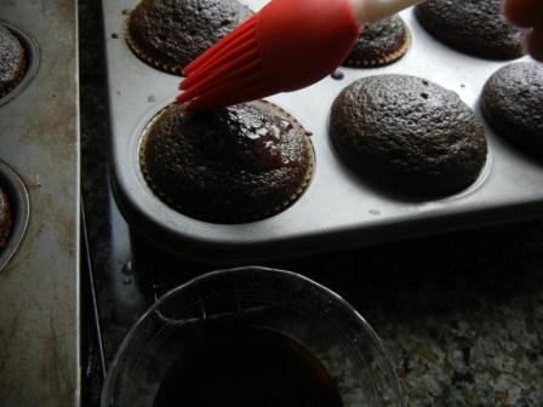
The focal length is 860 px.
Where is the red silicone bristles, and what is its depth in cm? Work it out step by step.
Position in the image: (223, 82)
Endpoints: (177, 99), (257, 70)
Size in pixels = √((257 − 177)² + (99 − 70)²) = 85 px
True size ≈ 3.1 cm
Depth = focal length × true size / size in pixels = 860 × 3.1 / 85 = 31.4 cm
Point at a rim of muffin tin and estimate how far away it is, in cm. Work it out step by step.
Position in the image: (149, 191)
Endpoints: (132, 153), (314, 175)
Size in pixels = √((314 − 132)² + (175 − 153)²) = 183 px
True size ≈ 7.4 cm
Depth = focal length × true size / size in pixels = 860 × 7.4 / 183 = 34.8 cm
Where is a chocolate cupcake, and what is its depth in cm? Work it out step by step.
Position in the image: (227, 161)
Endpoints: (139, 160), (312, 162)
Size in pixels = √((312 − 139)² + (162 − 160)²) = 173 px
True size ≈ 6.7 cm
Depth = focal length × true size / size in pixels = 860 × 6.7 / 173 = 33.3 cm
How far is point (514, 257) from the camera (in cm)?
37.0
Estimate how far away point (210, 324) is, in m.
0.288
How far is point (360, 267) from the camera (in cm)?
35.4
